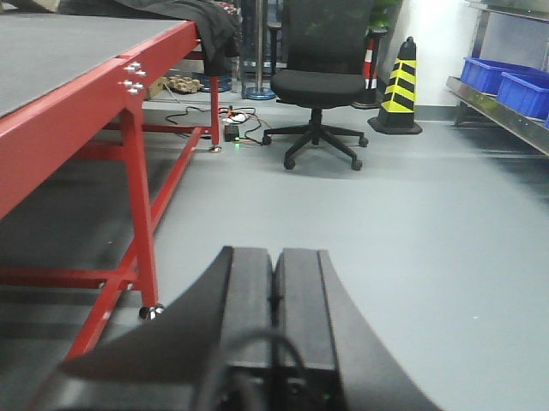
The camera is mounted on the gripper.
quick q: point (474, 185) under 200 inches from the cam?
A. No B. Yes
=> B. Yes
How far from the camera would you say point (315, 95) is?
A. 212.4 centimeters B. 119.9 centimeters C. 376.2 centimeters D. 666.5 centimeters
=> A. 212.4 centimeters
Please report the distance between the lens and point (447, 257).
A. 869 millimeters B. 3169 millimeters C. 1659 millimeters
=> C. 1659 millimeters
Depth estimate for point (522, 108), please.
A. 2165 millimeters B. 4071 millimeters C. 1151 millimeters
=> A. 2165 millimeters
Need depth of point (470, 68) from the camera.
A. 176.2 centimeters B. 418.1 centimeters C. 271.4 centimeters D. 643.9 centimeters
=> C. 271.4 centimeters
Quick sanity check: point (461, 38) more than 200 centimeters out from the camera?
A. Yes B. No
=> A. Yes
